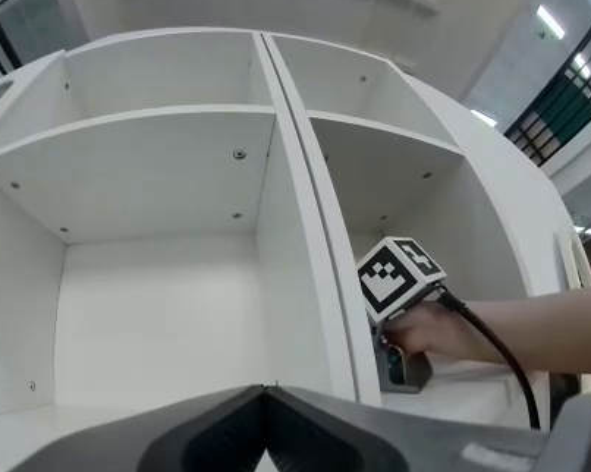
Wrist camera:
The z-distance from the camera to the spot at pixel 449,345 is 205 mm.
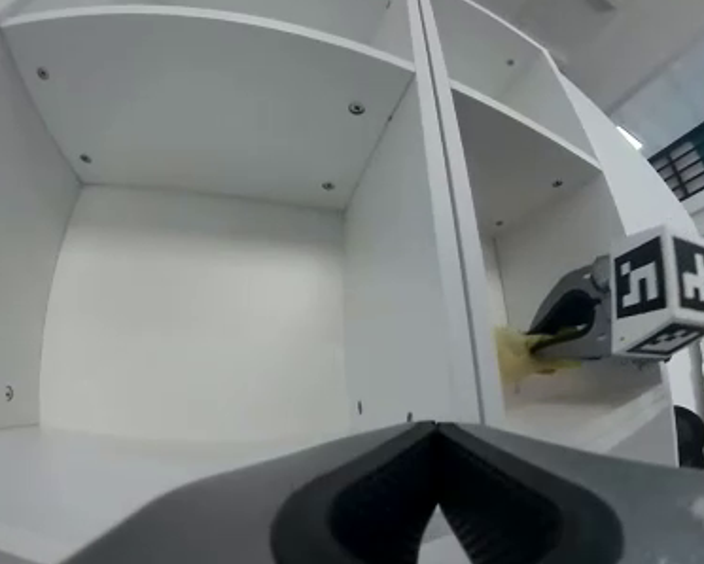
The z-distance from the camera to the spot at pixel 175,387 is 303 mm.
